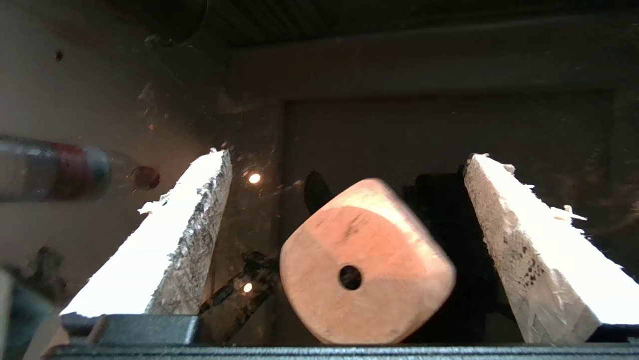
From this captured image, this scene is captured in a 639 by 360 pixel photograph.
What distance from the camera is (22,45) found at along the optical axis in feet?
0.930

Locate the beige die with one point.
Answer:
(367, 262)

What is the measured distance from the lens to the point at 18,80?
28.1 cm
